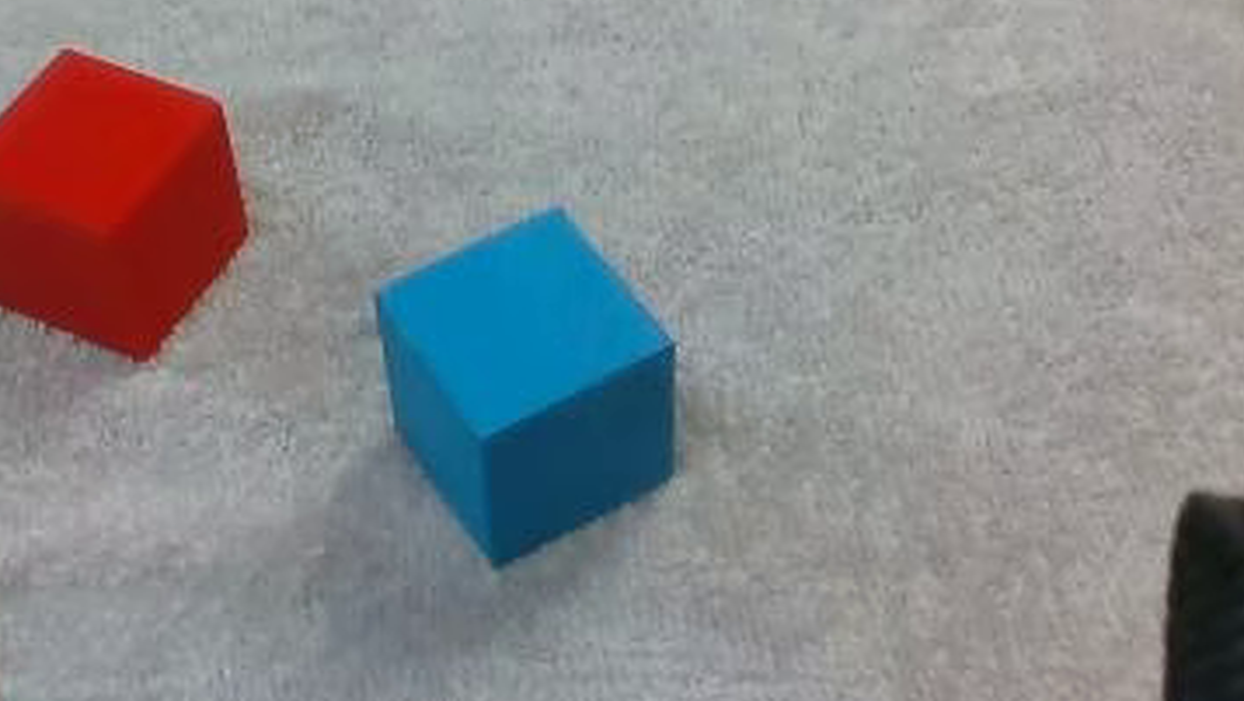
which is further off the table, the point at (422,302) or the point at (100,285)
The point at (422,302)
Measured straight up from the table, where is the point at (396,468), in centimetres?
0.0 cm
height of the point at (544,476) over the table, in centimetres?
2.0 cm
